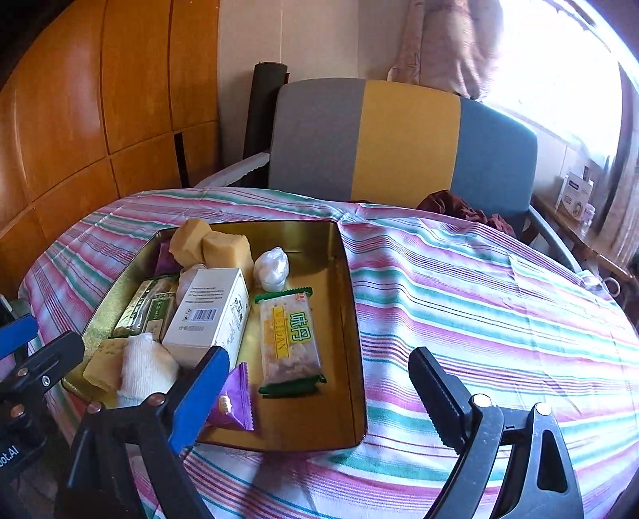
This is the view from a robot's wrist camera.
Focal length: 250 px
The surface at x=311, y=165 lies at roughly 36.4 inches from the camera.
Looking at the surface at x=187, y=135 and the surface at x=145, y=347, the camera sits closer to the surface at x=145, y=347.
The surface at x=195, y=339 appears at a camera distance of 6.7 inches.
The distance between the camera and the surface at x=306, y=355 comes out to 7.7 inches.
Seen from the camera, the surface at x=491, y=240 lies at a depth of 16.3 inches.
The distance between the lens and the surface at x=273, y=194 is 19.8 inches.
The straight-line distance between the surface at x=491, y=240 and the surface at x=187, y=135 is 53.1 inches.
